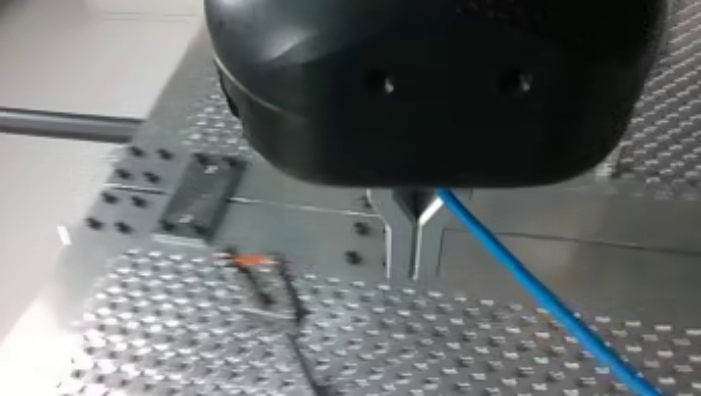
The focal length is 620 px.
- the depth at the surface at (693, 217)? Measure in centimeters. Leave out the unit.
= 48.0
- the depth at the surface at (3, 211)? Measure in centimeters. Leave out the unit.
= 165.6
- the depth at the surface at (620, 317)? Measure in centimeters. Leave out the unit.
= 43.3
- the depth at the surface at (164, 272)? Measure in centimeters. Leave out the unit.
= 51.7
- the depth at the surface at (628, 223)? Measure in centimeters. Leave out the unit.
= 48.5
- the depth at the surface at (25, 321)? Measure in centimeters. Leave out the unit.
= 50.4
